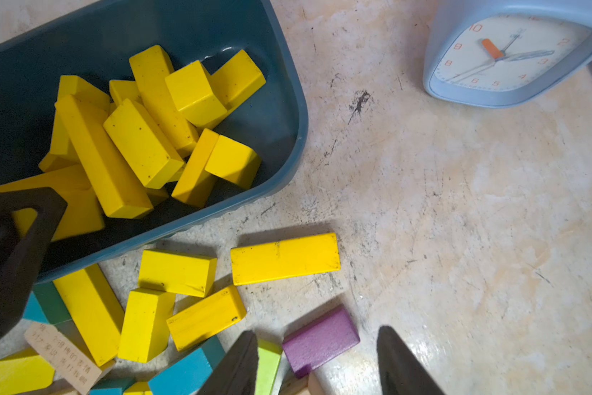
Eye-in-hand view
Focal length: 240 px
Prompt: Moving the center of a region of interest from the pale blue clock at x=512, y=55 over to the purple block at x=322, y=347, is the horizontal move to the right or left?
Response: left

Prompt: If this photo were rotated 180 degrees, which side would the pale blue clock at x=512, y=55 be on, left or right?
Response: left

Prompt: Which way in the image would the tan block at x=63, y=358 need to slide to cover the purple block at x=322, y=347, right or left?
Response: right

